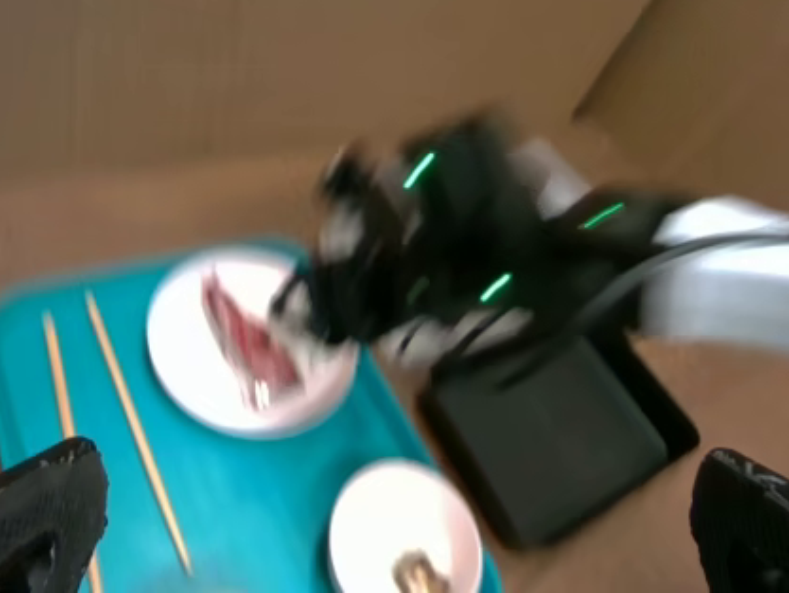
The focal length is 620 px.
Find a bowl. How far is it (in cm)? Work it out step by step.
Pixel: (402, 514)
Edges: (332, 525), (475, 525)
Apparent size = 475 - 332 = 143 px
True size ≈ 11.4 cm
Depth = focal length * true size / apparent size = 620 * 11.4 / 143 = 49.4 cm
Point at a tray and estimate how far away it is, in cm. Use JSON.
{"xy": [254, 489], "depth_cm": 48.4}
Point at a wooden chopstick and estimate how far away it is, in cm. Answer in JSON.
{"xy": [93, 309], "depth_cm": 53.1}
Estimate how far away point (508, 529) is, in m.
0.52
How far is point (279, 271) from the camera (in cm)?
61.4
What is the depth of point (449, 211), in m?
0.36
